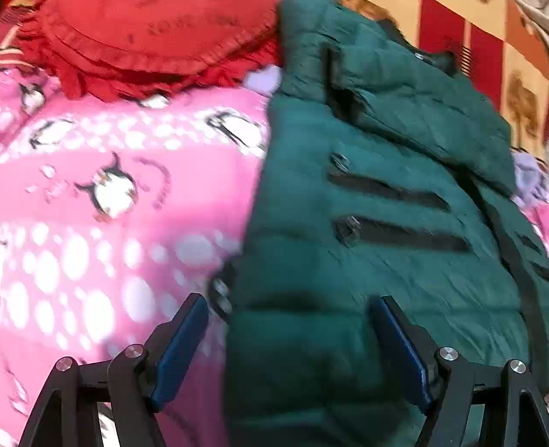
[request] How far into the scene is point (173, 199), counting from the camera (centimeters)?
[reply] 14.9
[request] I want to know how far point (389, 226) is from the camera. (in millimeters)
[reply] 155
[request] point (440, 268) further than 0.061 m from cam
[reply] yes
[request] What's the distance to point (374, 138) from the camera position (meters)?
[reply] 0.225
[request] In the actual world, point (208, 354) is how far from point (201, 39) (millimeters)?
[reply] 307
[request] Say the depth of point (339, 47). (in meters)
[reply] 0.230
